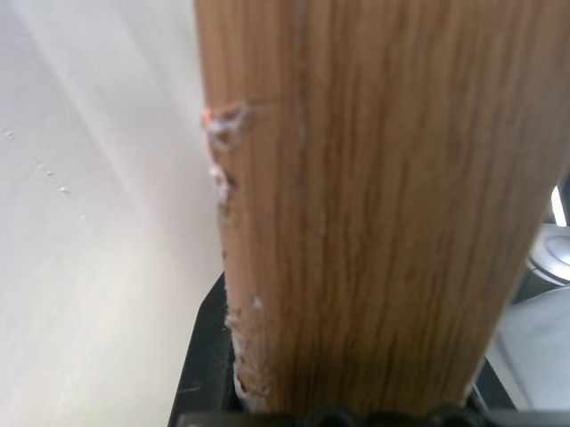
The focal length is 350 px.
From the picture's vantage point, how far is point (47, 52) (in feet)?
0.563

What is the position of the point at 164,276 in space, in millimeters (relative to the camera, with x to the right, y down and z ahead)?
(-69, 35, 199)

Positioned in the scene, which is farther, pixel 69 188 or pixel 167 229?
pixel 167 229

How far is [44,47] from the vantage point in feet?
0.558

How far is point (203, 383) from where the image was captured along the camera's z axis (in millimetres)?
62

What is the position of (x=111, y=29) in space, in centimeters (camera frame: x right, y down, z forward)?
(-11.0, -11.8, 22.1)

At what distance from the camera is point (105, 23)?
0.217 m

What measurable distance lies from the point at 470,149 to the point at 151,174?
204mm

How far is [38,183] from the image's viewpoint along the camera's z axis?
147 millimetres

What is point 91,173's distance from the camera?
175mm

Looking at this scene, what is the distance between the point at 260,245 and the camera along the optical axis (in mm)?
53

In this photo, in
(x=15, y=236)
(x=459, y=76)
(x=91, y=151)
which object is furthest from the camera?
(x=91, y=151)

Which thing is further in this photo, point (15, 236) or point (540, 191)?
point (15, 236)

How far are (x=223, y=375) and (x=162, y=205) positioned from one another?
173 millimetres

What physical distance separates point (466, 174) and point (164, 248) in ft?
0.620

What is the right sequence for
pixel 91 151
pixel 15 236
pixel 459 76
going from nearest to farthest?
1. pixel 459 76
2. pixel 15 236
3. pixel 91 151

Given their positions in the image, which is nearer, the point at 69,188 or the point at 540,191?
the point at 540,191

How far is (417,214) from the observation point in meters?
0.049

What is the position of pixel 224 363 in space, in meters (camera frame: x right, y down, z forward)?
(-0.011, 0.027, 0.064)

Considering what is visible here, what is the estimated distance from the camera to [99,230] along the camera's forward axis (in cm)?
16.9
